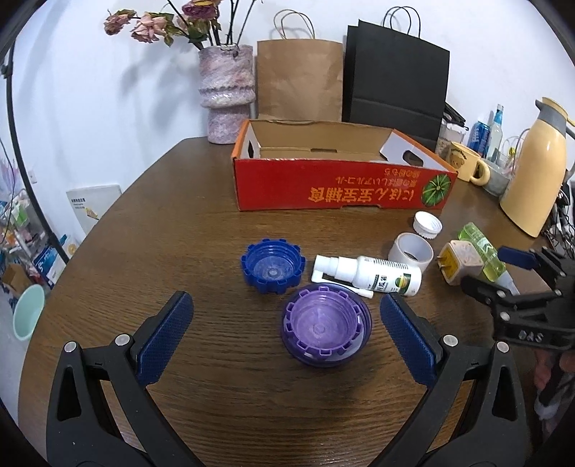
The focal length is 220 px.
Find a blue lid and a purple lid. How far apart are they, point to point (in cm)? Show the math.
Blue lid: at (273, 266), depth ≈ 18.8 cm
Purple lid: at (325, 329), depth ≈ 13.7 cm
Offset across the image ≈ 5.2 cm
Depth offset = 18.8 - 13.7 = 5.1 cm
Straight-line distance = √(offset across the image² + depth offset²) = √(5.2² + 5.1²) = 7.3 cm
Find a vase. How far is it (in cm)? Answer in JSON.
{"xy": [226, 93], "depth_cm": 39.0}
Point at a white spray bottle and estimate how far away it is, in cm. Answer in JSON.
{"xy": [367, 275], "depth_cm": 16.9}
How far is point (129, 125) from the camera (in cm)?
51.8
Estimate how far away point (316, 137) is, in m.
0.43
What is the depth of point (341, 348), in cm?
12.2
